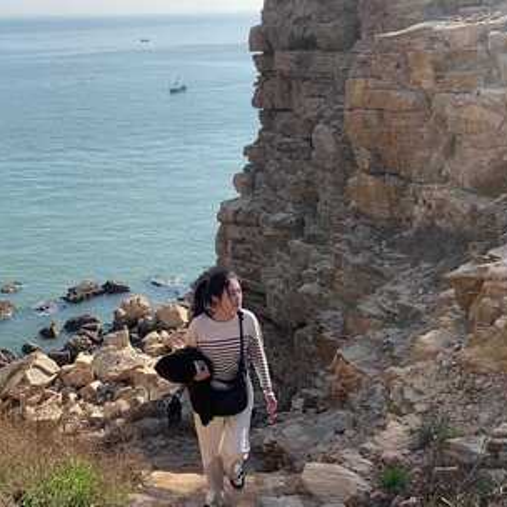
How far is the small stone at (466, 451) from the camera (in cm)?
800.8
